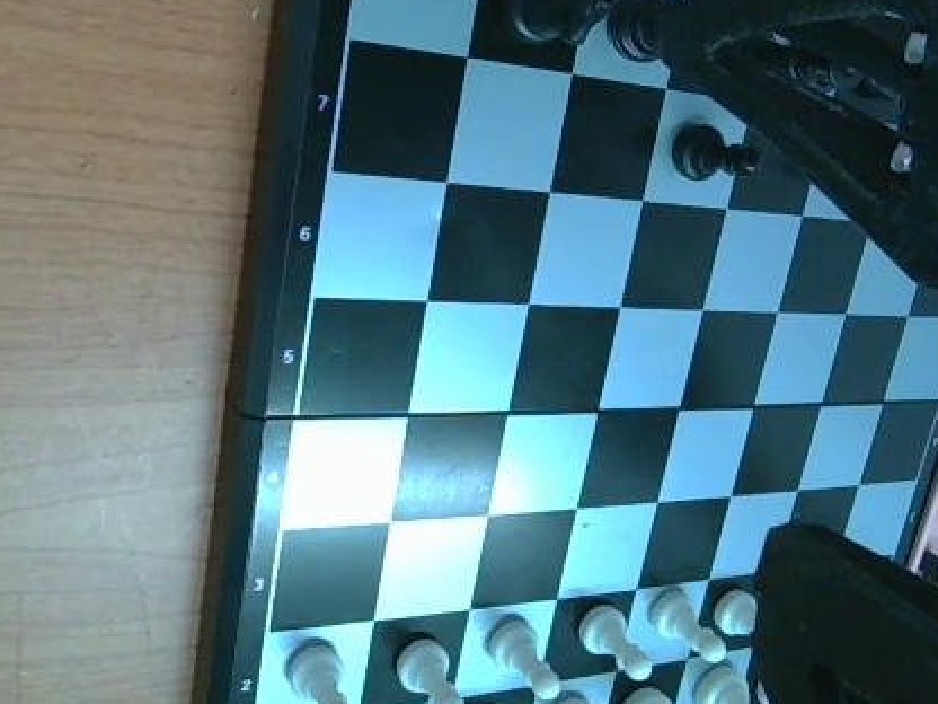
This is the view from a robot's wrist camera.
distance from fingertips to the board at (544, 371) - 16.7 cm
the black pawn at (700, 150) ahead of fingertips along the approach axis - 16.4 cm
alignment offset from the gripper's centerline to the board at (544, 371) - right by 5.6 cm, then down by 6.3 cm
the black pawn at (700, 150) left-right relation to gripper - right
